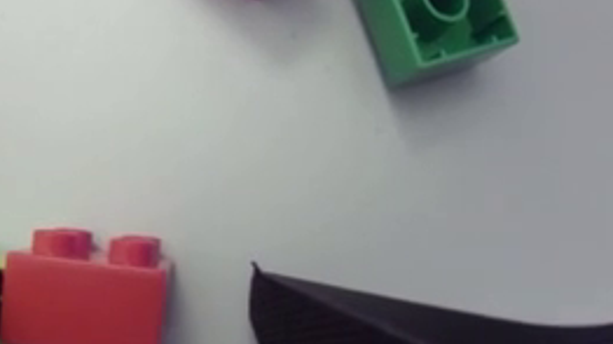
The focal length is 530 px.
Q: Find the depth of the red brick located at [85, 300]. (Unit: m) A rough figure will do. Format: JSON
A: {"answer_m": 0.09}
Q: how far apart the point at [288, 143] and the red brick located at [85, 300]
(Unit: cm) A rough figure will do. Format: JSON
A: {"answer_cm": 6}
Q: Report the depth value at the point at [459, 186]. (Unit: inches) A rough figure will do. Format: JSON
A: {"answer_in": 6}
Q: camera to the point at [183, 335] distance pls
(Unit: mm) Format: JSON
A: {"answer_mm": 123}
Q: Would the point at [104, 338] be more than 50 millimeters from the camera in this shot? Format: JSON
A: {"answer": true}
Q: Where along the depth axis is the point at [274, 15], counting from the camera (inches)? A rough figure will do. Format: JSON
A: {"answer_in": 5}
